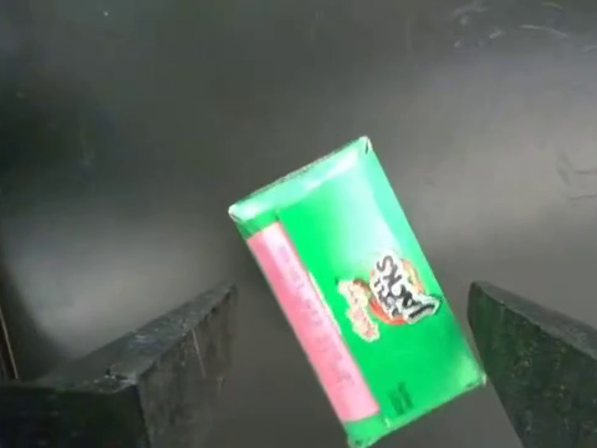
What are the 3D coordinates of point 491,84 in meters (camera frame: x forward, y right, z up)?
(0.220, 0.108, 0.079)

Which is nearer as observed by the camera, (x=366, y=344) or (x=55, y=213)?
(x=366, y=344)

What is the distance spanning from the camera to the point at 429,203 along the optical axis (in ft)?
0.736

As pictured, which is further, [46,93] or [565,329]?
[46,93]

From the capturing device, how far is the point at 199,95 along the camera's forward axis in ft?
0.715

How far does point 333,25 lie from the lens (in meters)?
0.216

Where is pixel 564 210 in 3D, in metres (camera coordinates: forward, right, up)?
(0.226, 0.155, 0.008)

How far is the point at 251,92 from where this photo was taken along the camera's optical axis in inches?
8.59

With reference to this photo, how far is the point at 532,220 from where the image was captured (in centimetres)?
22.6

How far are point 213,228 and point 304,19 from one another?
0.403ft

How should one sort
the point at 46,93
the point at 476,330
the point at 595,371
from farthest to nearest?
the point at 46,93 > the point at 476,330 > the point at 595,371

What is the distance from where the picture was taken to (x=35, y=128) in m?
0.218

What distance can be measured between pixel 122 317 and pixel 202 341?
16.6 cm

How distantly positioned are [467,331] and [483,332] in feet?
0.479

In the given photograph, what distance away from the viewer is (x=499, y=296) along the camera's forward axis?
0.091 meters

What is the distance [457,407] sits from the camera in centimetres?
23.3

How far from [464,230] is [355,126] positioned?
3.39 inches

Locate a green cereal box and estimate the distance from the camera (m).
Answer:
[355, 294], 0.104 m
